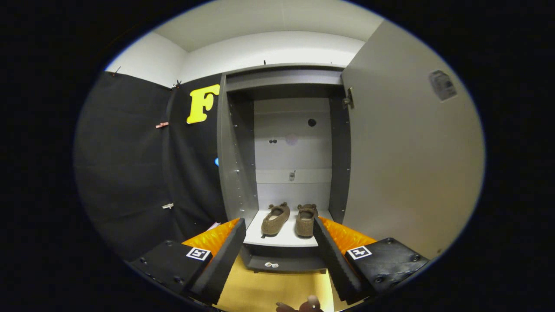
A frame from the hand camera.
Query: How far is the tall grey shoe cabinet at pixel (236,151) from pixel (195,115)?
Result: Approximately 628 millimeters
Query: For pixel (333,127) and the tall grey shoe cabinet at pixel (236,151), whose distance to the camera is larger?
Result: Pixel (333,127)
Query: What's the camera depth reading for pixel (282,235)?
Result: Approximately 439 millimeters
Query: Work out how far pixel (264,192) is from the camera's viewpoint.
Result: Approximately 667 millimeters
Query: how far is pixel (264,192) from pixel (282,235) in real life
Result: Approximately 276 millimeters
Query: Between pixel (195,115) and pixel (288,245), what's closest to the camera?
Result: Pixel (288,245)
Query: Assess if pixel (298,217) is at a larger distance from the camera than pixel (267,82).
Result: Yes
